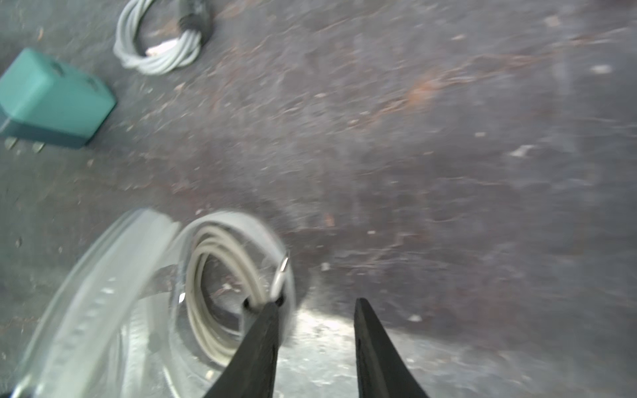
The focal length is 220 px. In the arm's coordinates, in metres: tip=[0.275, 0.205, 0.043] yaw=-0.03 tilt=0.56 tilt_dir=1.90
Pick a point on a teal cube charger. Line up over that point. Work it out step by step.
Teal cube charger: at (56, 102)
Going straight down, the gripper lands at: (327, 291)
Offset right in the picture ≈ -0.159 m
Offset up in the picture ≈ 0.101 m
Picture right, in the arm's axes = (cos(yaw), sin(yaw)) = (cos(-0.03), sin(-0.03)) = (1.000, -0.030)
Picture up, in the arm's axes = (-sin(yaw), cos(yaw)) = (0.030, 1.000)
Move = offset right × picture right + offset up × picture up = -0.159 × (1.000, -0.030) + 0.101 × (0.030, 1.000) = (-0.156, 0.106) m
New position = tip + move = (0.275, 0.205) + (-0.156, 0.106) = (0.119, 0.311) m
Distance to move = √((-0.156)² + 0.106²) = 0.189 m
Lined up before moving (within 0.02 m)? 0.189 ≥ 0.02, so no
